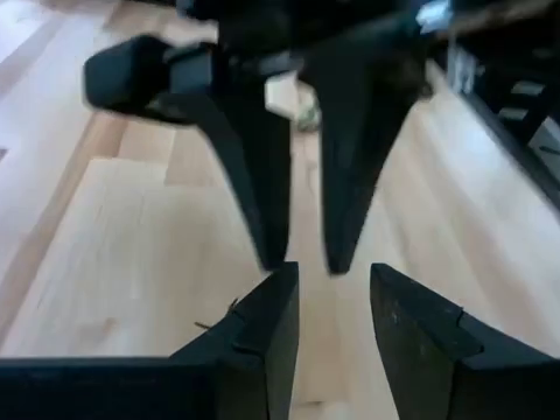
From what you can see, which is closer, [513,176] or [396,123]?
[396,123]

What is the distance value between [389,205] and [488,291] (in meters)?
0.08

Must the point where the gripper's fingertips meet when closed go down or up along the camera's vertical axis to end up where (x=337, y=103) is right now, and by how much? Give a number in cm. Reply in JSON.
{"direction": "up", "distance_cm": 5.4}

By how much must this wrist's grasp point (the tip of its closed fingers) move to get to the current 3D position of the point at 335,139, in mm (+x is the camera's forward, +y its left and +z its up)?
(17, -2, 43)

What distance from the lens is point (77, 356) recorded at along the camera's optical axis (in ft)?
0.49

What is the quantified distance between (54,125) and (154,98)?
0.442 feet

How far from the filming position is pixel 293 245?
8.00 inches

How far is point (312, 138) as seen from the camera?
28.2cm

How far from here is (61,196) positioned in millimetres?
203

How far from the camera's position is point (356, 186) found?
0.13 meters

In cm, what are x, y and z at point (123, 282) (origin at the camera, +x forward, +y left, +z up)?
(17.2, 7.0, -3.3)

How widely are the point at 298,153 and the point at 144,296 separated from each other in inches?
5.67

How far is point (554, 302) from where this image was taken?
20.1cm

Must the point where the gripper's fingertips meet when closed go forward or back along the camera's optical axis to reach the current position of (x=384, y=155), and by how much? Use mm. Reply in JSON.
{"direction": "forward", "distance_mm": 28}

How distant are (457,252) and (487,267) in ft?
0.06

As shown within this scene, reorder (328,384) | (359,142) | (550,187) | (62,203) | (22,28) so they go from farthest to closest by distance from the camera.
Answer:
(22,28), (550,187), (62,203), (328,384), (359,142)

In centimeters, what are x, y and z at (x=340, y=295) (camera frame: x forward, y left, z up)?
(18.4, -3.0, -4.2)

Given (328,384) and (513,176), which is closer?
(328,384)

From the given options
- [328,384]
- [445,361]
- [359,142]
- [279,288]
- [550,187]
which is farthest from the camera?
[550,187]

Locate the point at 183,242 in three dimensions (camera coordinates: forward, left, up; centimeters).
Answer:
(19.3, 4.8, -1.6)

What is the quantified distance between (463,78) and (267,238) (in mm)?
360

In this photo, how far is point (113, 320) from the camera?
0.520ft

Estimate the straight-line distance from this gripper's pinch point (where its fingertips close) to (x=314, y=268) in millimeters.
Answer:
86

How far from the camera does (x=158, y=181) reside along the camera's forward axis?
0.729 ft

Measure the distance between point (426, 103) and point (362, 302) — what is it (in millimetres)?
254

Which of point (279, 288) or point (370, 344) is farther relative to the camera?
point (370, 344)

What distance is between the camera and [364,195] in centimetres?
13.2
